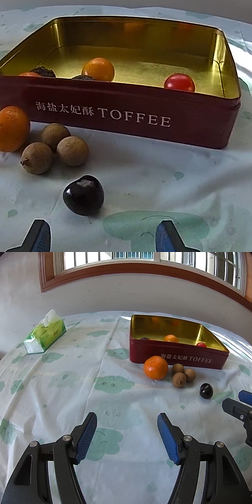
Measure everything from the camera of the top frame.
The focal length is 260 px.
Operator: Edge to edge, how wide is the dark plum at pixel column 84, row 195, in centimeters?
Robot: 2.7
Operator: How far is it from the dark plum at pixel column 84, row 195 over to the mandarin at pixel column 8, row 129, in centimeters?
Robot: 8.8
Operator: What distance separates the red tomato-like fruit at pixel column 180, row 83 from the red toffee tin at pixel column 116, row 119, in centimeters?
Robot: 7.7
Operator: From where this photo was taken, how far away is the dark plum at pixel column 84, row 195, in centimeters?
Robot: 16.3
